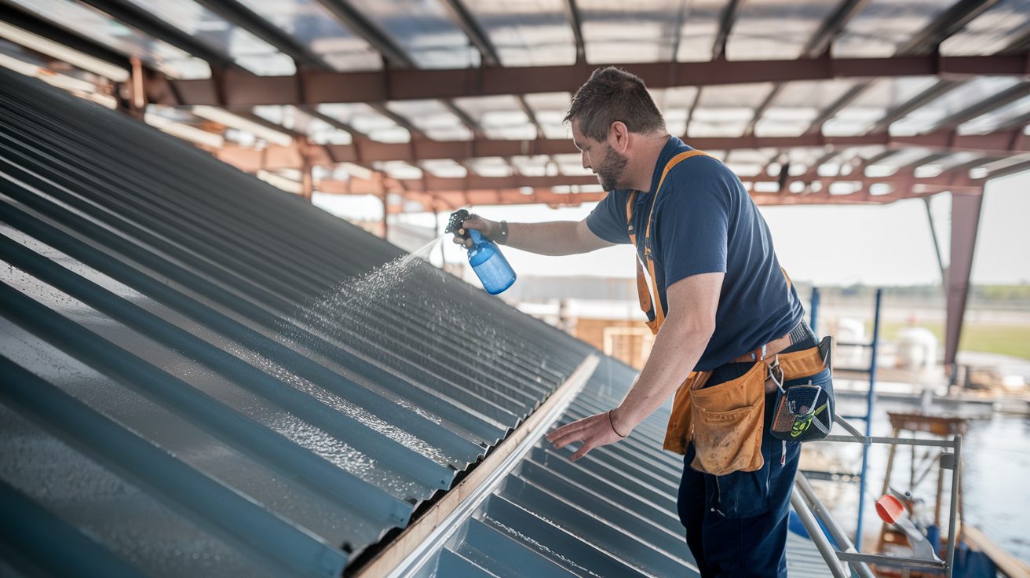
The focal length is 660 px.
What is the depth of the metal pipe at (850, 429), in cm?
329.8
